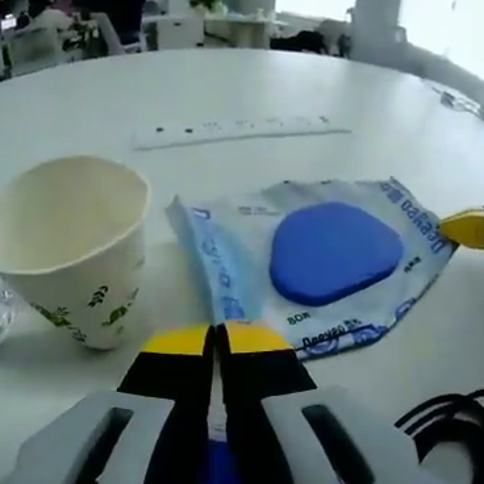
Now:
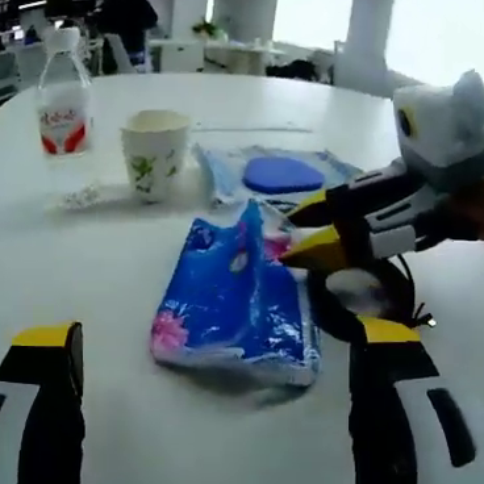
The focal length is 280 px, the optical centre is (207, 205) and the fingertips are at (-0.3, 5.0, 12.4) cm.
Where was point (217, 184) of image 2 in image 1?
[217, 299]
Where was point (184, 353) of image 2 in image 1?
out of view
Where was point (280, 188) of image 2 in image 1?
[338, 293]
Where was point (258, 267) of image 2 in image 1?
out of view
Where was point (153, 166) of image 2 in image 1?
[69, 319]
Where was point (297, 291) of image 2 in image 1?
out of view
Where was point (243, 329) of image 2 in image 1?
out of view
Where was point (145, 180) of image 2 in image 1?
[68, 331]
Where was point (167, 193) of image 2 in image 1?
[119, 336]
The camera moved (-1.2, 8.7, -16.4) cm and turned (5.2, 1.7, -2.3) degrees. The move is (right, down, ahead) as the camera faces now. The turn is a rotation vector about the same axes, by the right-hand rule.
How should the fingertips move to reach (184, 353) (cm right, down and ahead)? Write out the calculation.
In image 1: out of view, so can't triangulate
Estimated depth ≈ 14.2 cm
Right of the camera ≈ -1.3 cm
Down from the camera ≈ 8.3 cm
From the fingertips = (right, down, depth) - fingertips = (-1.3, 8.3, 14.2) - (-0.3, 5.0, 12.4) = (-1.0, 3.3, 1.8) cm
Between the fingers? no
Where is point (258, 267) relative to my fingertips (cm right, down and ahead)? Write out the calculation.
In image 1: out of view, so can't triangulate
Estimated depth ≈ 18.3 cm
Right of the camera = (x - centre x) · depth / focal length = (258 - 207) · 18.3 / 280 = 3.3 cm
Down from the camera = (y - centre y) · depth / focal length = (267 - 205) · 18.3 / 280 = 4.1 cm
From the fingertips = (right, down, depth) - fingertips = (3.3, 4.1, 18.3) - (-0.3, 5.0, 12.4) = (3.6, -0.9, 5.9) cm
Between the fingers? no
